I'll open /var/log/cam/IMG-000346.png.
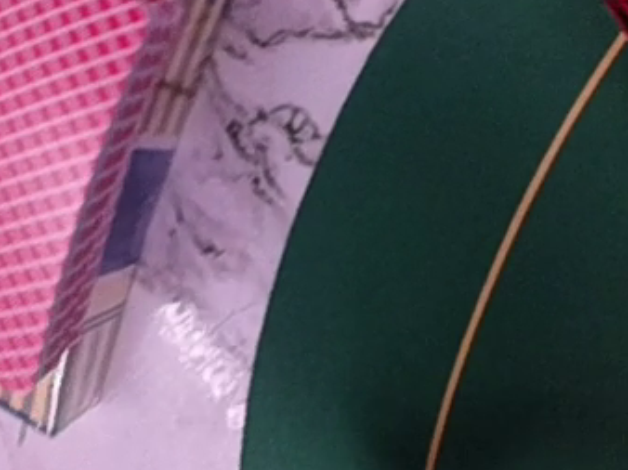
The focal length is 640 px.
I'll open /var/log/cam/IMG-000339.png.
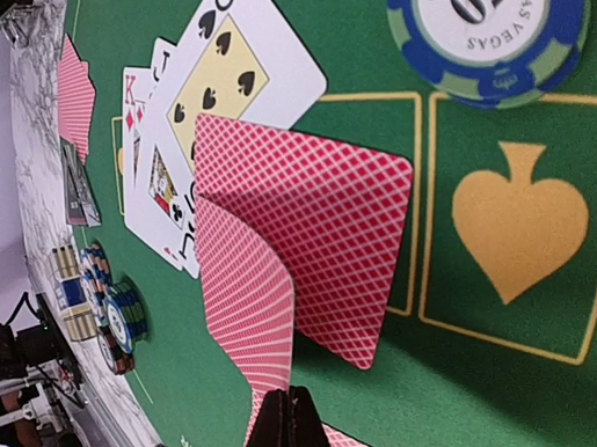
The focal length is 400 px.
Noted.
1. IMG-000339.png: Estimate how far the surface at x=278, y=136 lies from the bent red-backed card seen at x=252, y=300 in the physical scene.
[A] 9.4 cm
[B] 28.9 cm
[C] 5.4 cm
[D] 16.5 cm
[C]
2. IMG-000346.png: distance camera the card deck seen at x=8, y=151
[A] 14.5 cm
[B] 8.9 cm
[B]
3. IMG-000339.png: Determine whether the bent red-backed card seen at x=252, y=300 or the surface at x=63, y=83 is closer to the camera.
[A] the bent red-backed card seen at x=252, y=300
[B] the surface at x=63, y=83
[A]
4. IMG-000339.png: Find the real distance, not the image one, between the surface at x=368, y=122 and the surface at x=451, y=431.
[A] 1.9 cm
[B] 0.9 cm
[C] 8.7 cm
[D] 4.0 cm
[C]
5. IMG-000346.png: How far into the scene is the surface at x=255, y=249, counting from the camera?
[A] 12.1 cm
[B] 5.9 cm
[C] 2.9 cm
[A]
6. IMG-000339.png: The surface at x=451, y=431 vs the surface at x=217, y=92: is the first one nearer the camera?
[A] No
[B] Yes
[B]
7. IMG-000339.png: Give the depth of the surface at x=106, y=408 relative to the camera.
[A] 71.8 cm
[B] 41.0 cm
[B]
